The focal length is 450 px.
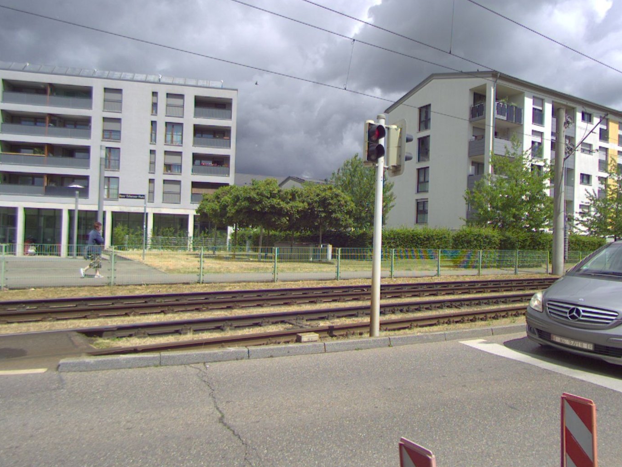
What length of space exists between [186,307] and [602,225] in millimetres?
39050

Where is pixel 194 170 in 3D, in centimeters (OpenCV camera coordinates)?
(-1178, -613, 4485)

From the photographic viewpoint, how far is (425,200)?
40.3 meters

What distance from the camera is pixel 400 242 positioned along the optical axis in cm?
3010

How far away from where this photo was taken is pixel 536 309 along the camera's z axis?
20.2 feet

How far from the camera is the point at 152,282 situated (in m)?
12.7

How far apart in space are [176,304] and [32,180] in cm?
4309

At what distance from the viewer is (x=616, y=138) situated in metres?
45.0

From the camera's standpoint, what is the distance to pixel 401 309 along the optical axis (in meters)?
10.2

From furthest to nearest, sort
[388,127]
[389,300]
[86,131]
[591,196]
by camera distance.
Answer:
[86,131], [591,196], [389,300], [388,127]

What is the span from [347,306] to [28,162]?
43.2 metres

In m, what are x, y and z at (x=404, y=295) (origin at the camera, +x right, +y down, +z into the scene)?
(2.69, 1.71, 13.00)

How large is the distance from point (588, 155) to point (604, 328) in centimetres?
4399

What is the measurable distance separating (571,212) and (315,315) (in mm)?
39844

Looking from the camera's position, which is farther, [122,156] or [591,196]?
[122,156]

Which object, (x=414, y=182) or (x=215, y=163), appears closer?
(x=414, y=182)

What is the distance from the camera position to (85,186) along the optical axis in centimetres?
4283

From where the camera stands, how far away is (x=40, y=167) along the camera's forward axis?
137 feet

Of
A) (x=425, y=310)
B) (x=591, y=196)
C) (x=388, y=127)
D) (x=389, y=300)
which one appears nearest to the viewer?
(x=388, y=127)

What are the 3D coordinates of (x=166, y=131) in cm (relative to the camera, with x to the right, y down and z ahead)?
(-1455, -983, 4437)

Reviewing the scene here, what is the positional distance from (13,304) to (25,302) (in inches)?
8.1

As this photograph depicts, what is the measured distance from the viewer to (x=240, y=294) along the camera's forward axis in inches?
466
